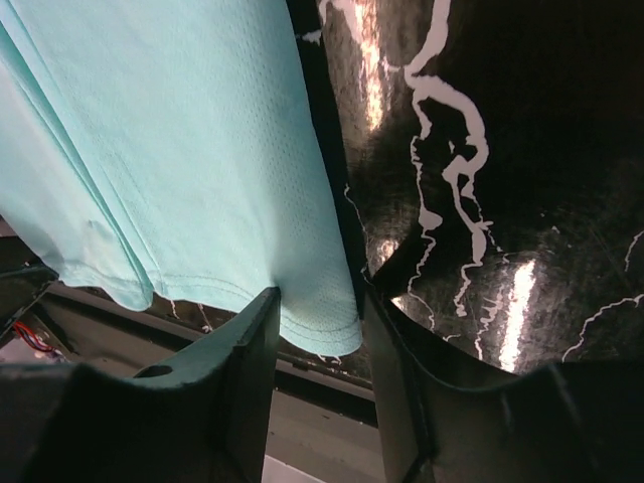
farther target (pixel 199,132, pixel 242,42):
pixel 199,132
farther target (pixel 358,100, pixel 158,336):
pixel 158,336
farther target (pixel 243,451, pixel 62,70):
pixel 62,70
camera range to pixel 277,55:
4 in
